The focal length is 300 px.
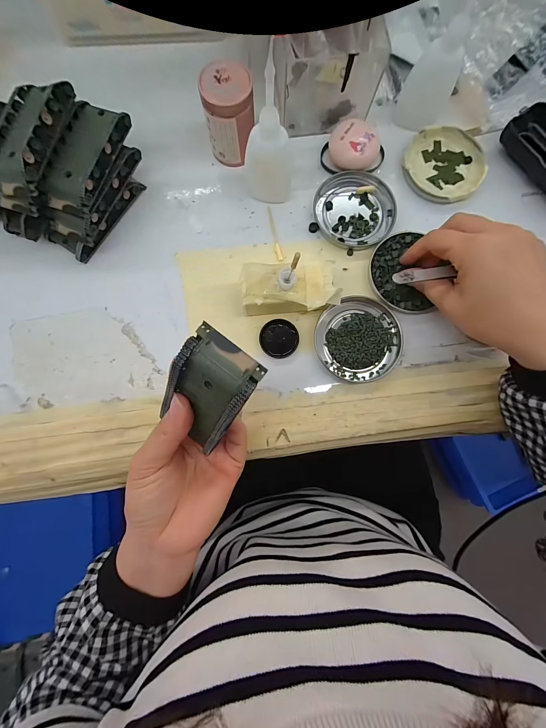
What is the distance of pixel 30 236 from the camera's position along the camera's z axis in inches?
10.47

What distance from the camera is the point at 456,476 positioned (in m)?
0.892

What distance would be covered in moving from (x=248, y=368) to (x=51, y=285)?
253 millimetres

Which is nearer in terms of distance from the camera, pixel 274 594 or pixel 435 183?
pixel 274 594

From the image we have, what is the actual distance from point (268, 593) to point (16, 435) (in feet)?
0.821

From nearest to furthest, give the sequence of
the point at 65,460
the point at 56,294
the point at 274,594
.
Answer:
the point at 274,594 → the point at 65,460 → the point at 56,294

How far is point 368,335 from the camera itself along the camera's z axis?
0.273m

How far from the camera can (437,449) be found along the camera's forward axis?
0.914 m

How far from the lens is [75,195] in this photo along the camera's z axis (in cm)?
24.7

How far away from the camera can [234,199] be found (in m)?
0.298

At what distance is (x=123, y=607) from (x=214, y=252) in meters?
0.300

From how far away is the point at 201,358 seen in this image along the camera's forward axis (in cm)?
15.7

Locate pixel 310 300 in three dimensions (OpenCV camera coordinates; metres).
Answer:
(0.031, -0.053, 0.251)

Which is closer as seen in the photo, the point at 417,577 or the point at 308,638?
the point at 308,638

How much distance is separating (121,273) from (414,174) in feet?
1.017

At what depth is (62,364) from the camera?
0.905 ft

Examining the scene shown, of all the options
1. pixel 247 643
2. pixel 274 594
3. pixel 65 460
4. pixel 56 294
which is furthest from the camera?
pixel 56 294

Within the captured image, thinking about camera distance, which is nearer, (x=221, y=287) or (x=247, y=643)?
(x=247, y=643)

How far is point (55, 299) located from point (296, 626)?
1.085ft

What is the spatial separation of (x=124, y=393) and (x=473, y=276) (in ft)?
0.982

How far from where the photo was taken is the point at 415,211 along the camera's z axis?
0.983 ft

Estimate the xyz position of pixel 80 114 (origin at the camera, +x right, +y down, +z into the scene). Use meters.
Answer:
(-0.167, -0.216, 0.258)

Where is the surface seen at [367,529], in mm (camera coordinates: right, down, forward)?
(86, 151, 270)
